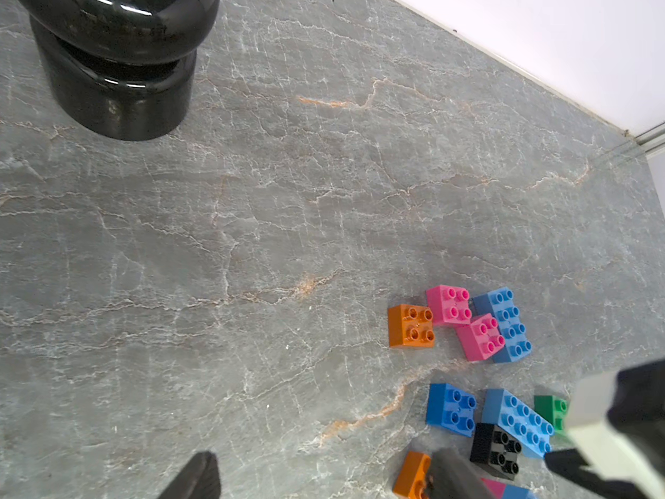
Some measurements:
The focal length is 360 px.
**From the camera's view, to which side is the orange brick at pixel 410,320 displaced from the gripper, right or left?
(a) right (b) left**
a

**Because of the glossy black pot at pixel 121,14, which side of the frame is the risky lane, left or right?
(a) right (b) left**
b

